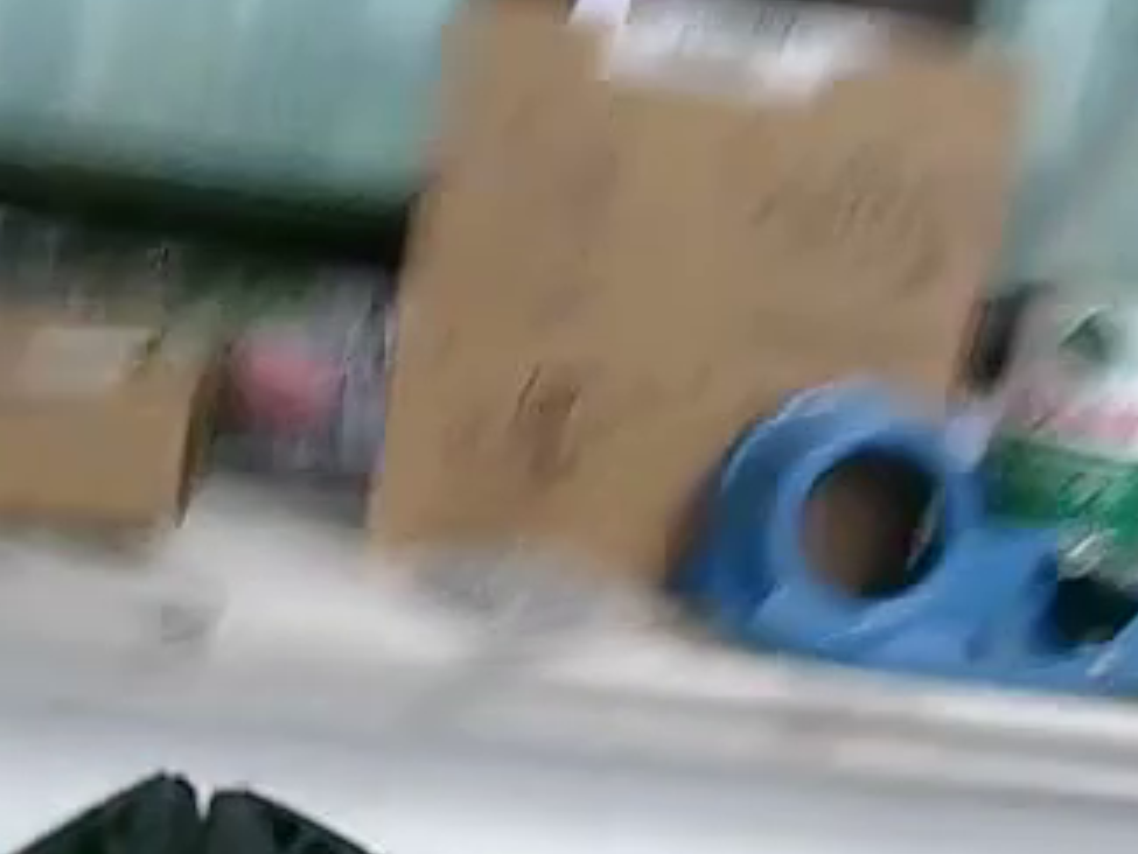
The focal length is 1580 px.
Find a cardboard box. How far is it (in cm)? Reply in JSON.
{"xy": [702, 211], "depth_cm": 53.3}
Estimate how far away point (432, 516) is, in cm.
55.3
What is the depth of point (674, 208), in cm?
53.3
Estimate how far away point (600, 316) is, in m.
0.540
